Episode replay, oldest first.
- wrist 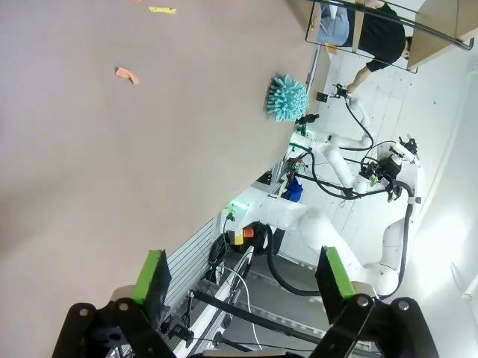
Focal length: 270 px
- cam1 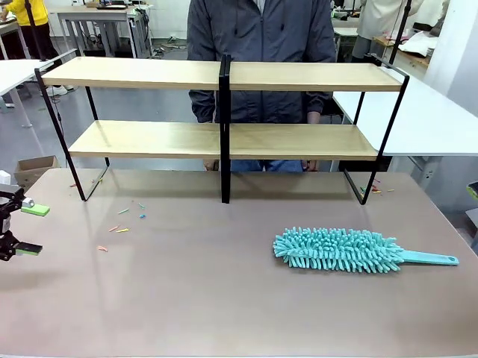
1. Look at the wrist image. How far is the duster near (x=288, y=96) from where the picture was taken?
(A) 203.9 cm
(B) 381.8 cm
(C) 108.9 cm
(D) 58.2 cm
D
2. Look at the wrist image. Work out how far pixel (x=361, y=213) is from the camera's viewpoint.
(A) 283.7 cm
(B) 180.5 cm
A
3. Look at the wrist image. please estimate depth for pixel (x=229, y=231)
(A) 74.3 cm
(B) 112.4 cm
B
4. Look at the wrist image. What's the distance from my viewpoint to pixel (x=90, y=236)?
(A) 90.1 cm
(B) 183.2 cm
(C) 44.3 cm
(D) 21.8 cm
D
